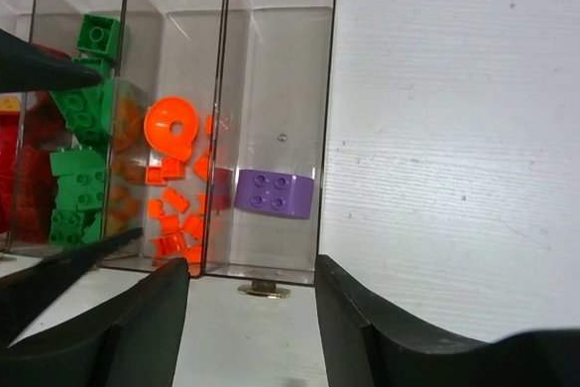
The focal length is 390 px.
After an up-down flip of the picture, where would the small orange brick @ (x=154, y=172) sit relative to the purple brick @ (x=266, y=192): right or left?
left
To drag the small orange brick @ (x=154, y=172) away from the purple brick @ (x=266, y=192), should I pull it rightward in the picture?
no
